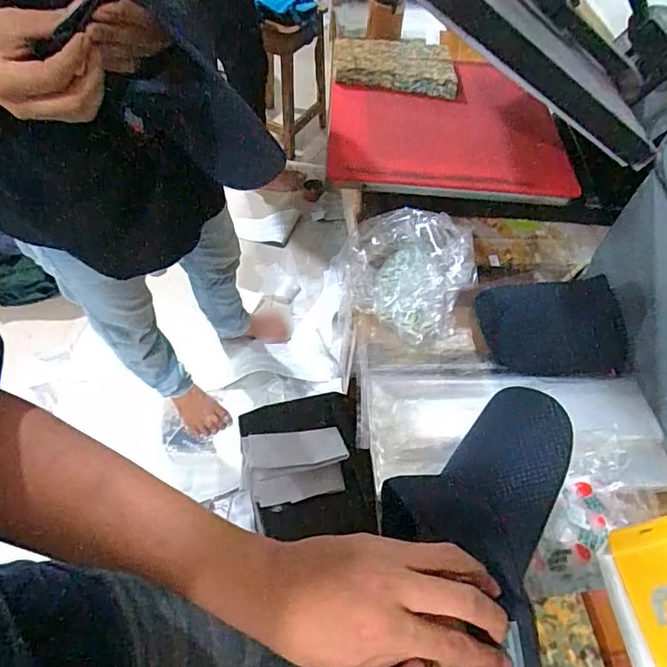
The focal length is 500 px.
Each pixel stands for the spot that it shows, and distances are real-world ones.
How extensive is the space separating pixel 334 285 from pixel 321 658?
55.17 inches

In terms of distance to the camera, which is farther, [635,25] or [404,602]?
[635,25]

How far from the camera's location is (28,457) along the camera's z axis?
36.5 cm

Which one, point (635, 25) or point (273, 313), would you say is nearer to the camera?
point (635, 25)

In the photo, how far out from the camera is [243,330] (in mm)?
1503

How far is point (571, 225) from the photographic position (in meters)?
0.843

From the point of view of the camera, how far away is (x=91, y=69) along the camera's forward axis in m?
0.425

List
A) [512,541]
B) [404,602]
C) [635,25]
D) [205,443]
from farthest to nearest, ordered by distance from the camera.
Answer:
[205,443]
[635,25]
[512,541]
[404,602]

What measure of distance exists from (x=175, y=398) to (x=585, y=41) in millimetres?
1190

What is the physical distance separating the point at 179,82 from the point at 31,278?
120.0 centimetres

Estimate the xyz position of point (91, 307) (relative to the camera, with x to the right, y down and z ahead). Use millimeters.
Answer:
(-429, -46, 904)

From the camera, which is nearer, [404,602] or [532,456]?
[404,602]

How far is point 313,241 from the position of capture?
5.765ft

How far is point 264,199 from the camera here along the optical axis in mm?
1834

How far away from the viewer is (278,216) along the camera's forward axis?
1815 millimetres

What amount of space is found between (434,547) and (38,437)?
297 mm

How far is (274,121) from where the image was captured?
80.99 inches

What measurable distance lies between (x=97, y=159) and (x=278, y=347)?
2.846ft

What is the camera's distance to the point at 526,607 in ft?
1.221

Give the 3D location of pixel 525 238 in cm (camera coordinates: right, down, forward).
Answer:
(31.1, -15.5, 80.7)

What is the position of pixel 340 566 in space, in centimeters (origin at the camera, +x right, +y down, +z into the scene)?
(0.5, 15.8, 35.1)

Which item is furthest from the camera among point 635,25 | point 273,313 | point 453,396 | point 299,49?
point 299,49

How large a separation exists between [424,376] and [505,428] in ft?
0.587
